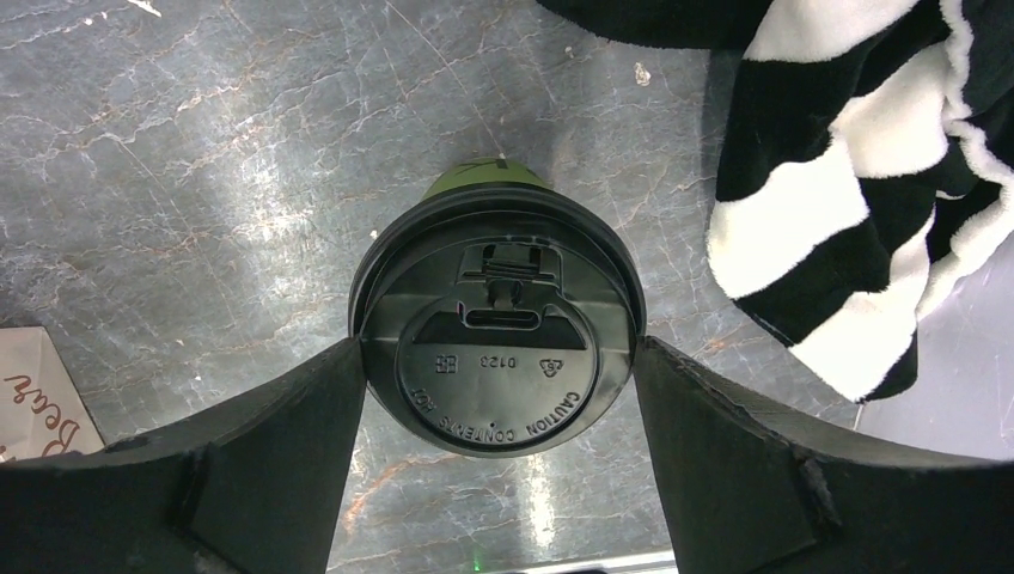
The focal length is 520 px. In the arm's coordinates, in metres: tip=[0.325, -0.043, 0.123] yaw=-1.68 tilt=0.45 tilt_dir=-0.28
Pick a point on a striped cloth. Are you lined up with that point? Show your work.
Striped cloth: at (863, 214)
Where the gripper would land: (499, 346)
Offset right in the image ≈ 0.175 m
Offset up in the image ≈ 0.009 m
Image right, in the arm's axes = (cos(yaw), sin(yaw)) = (cos(-1.68), sin(-1.68)) = (-0.109, -0.994)
Image up, in the arm's axes = (-sin(yaw), cos(yaw)) = (0.994, -0.109)
Move = offset right × image right + offset up × image up = 0.175 × (-0.109, -0.994) + 0.009 × (0.994, -0.109) = (-0.010, -0.175) m
Target = tip + move = (0.325, -0.043) + (-0.010, -0.175) = (0.315, -0.218) m
Distance to move = √((-0.010)² + (-0.175)²) = 0.175 m
Lined up (within 0.02 m)? 0.175 ≥ 0.02, so no
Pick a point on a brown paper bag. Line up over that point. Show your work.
Brown paper bag: at (47, 427)
Where the gripper would land: (499, 346)
Offset right in the image ≈ -0.221 m
Offset up in the image ≈ -0.094 m
Image right, in the arm's axes = (cos(yaw), sin(yaw)) = (cos(-1.68), sin(-1.68)) = (-0.109, -0.994)
Image up, in the arm's axes = (-sin(yaw), cos(yaw)) = (0.994, -0.109)
Move = offset right × image right + offset up × image up = -0.221 × (-0.109, -0.994) + (-0.094) × (0.994, -0.109) = (-0.069, 0.230) m
Target = tip + move = (0.325, -0.043) + (-0.069, 0.230) = (0.256, 0.187) m
Distance to move = √((-0.069)² + 0.230²) = 0.240 m
Lined up before moving (within 0.02 m)? 0.240 ≥ 0.02, so no
